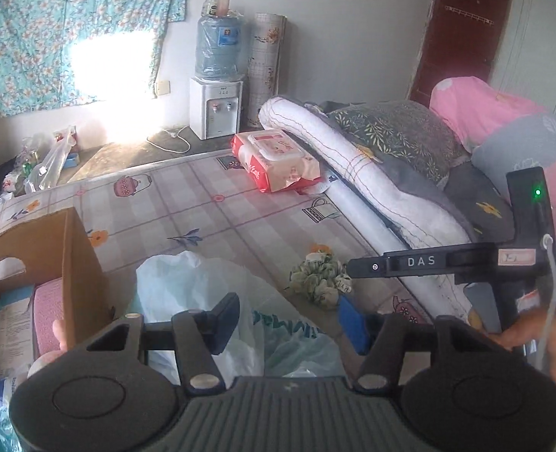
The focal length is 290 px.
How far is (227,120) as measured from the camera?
5.402ft

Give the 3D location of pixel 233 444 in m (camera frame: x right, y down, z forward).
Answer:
(-0.009, 0.040, 0.041)

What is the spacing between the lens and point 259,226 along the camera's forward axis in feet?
1.428

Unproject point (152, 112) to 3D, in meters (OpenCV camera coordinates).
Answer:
(-0.798, -0.714, 1.579)

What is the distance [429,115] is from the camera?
2.338 ft

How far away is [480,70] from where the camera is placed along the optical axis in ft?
5.749

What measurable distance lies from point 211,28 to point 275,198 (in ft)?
4.246

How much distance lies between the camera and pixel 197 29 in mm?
1274

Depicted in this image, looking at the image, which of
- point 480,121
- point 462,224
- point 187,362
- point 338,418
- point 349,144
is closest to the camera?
point 338,418

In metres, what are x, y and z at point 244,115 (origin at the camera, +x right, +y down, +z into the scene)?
(-0.223, -0.724, 1.760)

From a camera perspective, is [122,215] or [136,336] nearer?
[136,336]

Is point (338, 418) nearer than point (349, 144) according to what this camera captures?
Yes

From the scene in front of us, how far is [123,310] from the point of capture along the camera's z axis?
297 millimetres

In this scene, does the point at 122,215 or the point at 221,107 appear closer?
the point at 122,215

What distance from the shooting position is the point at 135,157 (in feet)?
4.695

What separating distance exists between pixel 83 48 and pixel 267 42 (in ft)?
3.584

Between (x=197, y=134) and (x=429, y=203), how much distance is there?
1555 millimetres

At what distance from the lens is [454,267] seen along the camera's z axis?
16.6 centimetres

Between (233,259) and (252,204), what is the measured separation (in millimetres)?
123

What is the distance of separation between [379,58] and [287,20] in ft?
3.154

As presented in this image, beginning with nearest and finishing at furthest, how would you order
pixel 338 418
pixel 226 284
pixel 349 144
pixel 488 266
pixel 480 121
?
1. pixel 338 418
2. pixel 488 266
3. pixel 226 284
4. pixel 349 144
5. pixel 480 121

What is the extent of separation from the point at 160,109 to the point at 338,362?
1810 mm

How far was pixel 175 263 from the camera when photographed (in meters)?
0.222
